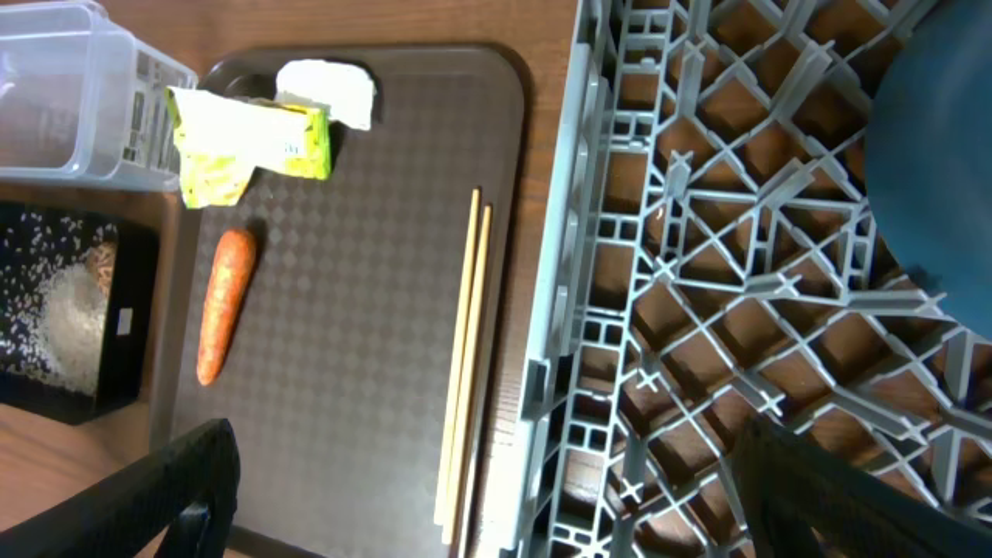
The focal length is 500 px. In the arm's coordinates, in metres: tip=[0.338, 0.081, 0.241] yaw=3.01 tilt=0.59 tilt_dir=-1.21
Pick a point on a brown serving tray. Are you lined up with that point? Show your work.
Brown serving tray: at (329, 392)
Where the gripper would land: (607, 360)
Gap right in the picture ≈ -0.215 m
Gap up in the picture ≈ -0.032 m
Picture right, in the arm's axes = (cos(yaw), sin(yaw)) = (cos(3.01), sin(3.01)) = (-0.991, 0.131)
Picture up, in the arm's axes = (-sin(yaw), cos(yaw)) = (-0.131, -0.991)
Move = gap right · picture right + gap up · picture up = -0.215 · (-0.991, 0.131) + (-0.032) · (-0.131, -0.991) = (0.217, 0.004) m
Goal = tip + move = (0.338, 0.081) + (0.217, 0.004) = (0.555, 0.085) m
Distance to move = √(0.217² + 0.004²) = 0.217 m
Lined up (within 0.02 m)? 0.217 ≥ 0.02, so no
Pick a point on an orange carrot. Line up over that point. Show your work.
Orange carrot: at (236, 247)
Where the gripper would land: (607, 360)
Gap right in the picture ≈ -0.284 m
Gap up in the picture ≈ 0.082 m
Picture right, in the arm's axes = (cos(yaw), sin(yaw)) = (cos(3.01), sin(3.01)) = (-0.991, 0.131)
Picture up, in the arm's axes = (-sin(yaw), cos(yaw)) = (-0.131, -0.991)
Move = gap right · picture right + gap up · picture up = -0.284 · (-0.991, 0.131) + 0.082 · (-0.131, -0.991) = (0.271, -0.118) m
Goal = tip + move = (0.338, 0.081) + (0.271, -0.118) = (0.609, -0.037) m
Distance to move = √(0.271² + (-0.118)²) = 0.296 m
Lined up to begin with (within 0.02 m)? 0.296 ≥ 0.02, so no
